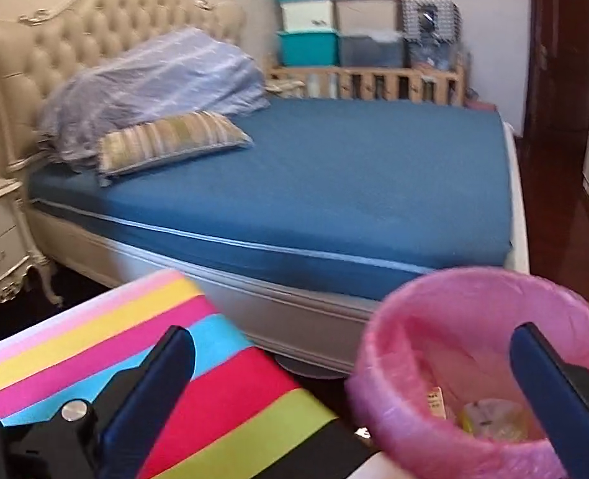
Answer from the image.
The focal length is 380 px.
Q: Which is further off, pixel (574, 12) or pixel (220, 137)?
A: pixel (574, 12)
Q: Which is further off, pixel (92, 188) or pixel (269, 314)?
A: pixel (92, 188)
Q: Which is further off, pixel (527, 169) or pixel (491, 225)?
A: pixel (527, 169)
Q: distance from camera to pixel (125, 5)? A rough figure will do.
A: 175 centimetres
